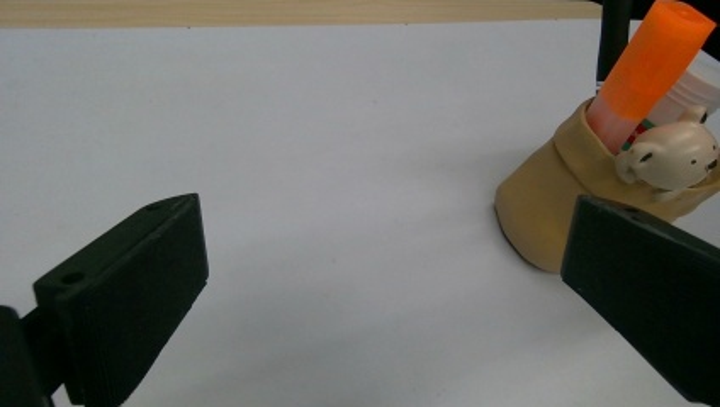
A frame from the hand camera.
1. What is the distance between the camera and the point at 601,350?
7.5 in
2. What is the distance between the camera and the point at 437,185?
9.4 in
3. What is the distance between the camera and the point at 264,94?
10.3 in
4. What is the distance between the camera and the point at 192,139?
8.8 in
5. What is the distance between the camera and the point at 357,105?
10.7 in
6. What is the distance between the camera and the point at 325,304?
7.0 in
